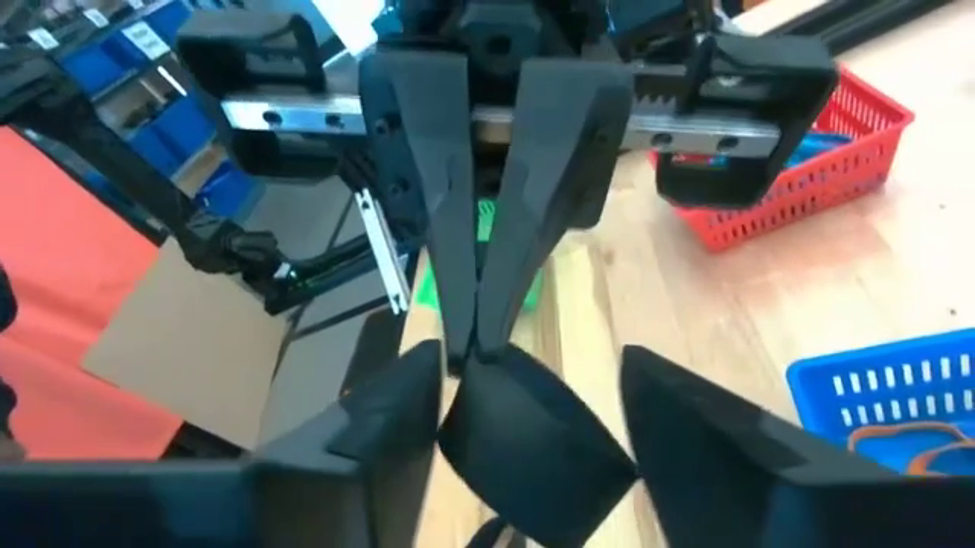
If only the right half of the picture were blacked out, would the red basket at pixel (861, 114) be mostly blacked out too?

yes

Is the red basket at pixel (861, 114) neither left of the centre nor in the exact middle of the photo?

yes

